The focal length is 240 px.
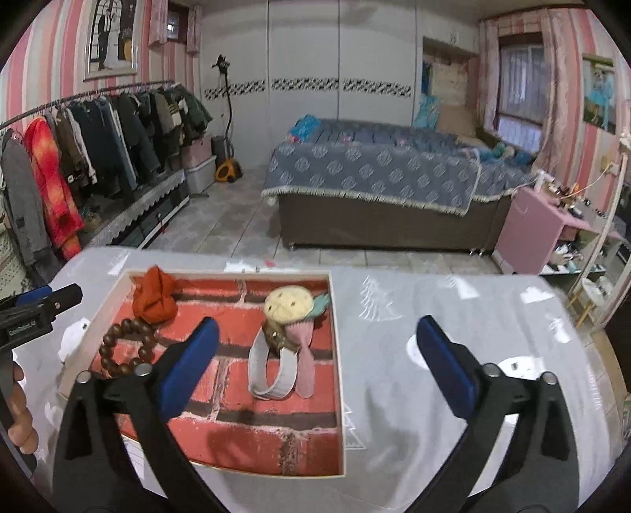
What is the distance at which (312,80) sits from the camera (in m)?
2.595

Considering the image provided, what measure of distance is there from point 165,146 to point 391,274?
2137mm

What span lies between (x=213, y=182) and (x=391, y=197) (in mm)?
2387

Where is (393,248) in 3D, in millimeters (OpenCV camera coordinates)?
(572, -22, 1705)

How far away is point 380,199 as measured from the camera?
138.3 centimetres

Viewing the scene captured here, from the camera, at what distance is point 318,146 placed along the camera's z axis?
126.1 cm

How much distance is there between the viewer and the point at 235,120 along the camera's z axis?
2919 millimetres

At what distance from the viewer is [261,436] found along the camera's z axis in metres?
0.170

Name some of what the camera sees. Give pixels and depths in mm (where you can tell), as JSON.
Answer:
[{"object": "grey tablecloth", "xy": [454, 316], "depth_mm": 275}, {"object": "pink side table", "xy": [532, 225]}, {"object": "orange scrunchie", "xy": [155, 300], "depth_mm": 252}, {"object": "bed", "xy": [375, 174], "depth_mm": 1303}, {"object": "white-strap watch", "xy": [272, 371]}, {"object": "dark wooden bead bracelet", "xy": [126, 347]}]

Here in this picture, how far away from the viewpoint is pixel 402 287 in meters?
0.330

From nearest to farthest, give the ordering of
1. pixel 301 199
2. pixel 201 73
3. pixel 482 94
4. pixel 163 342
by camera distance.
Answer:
pixel 163 342, pixel 301 199, pixel 482 94, pixel 201 73

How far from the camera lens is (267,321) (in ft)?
0.753

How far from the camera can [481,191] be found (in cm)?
128.2

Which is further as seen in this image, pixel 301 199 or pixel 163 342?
pixel 301 199

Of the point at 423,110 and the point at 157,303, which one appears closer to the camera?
the point at 157,303

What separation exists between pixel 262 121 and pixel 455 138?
2598mm

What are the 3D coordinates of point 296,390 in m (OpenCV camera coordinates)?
(-0.018, 0.135, 0.208)

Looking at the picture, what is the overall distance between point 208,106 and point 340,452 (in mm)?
3760
